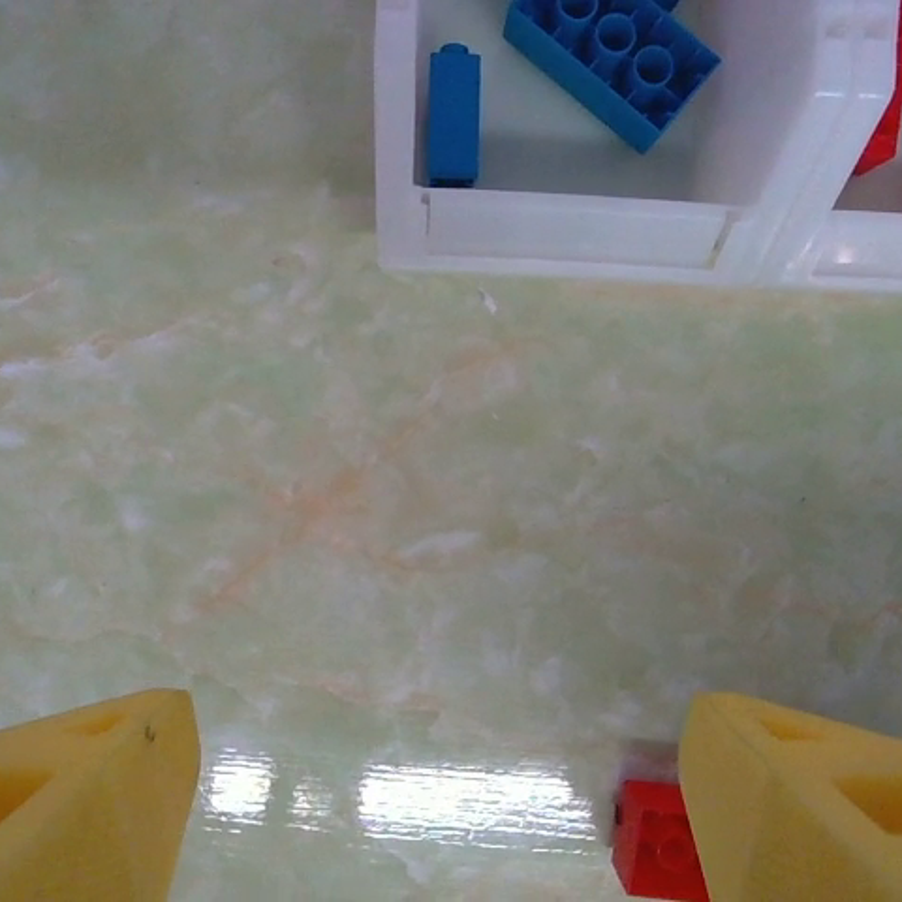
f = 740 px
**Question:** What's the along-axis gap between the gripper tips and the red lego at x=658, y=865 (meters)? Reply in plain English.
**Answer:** The fingertips would draw level with the red lego at x=658, y=865 after a forward move of 0.082 m.

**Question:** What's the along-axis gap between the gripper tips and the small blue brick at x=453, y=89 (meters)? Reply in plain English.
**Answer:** The fingertips would draw level with the small blue brick at x=453, y=89 after a forward move of 0.182 m.

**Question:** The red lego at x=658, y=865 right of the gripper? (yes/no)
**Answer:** yes

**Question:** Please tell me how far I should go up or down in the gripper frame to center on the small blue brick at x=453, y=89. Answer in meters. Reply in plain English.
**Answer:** For the arm to point straight at the small blue brick at x=453, y=89, its up/down shift in the gripper frame is 0.059 m up.

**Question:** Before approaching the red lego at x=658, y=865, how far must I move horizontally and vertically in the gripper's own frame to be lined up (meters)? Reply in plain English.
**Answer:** The alignment correction needed for the red lego at x=658, y=865 in the gripper frame is 0.075 m right and 0.173 m down.

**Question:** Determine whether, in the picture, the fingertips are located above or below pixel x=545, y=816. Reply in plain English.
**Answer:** In the picture, the fingertips are above pixel x=545, y=816.

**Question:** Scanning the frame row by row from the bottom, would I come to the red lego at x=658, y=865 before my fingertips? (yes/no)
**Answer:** Yes.

